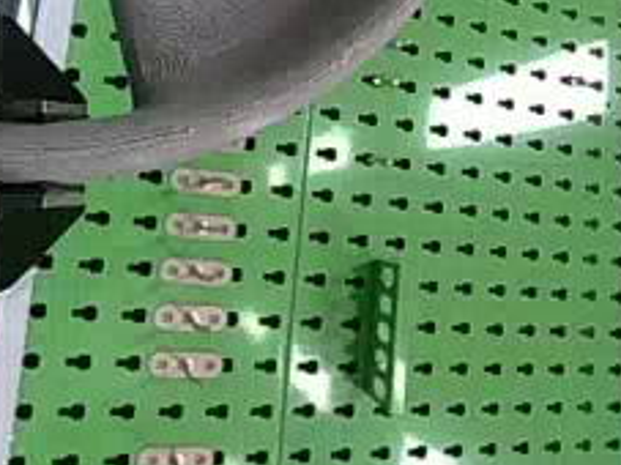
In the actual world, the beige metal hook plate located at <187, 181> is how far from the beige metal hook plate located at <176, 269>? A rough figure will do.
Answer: Roughly 10 cm in a straight line.
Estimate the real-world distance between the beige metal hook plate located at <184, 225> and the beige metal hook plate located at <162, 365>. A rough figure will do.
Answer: Roughly 15 cm.
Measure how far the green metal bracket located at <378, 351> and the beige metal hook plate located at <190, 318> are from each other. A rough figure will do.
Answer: They're about 22 cm apart.
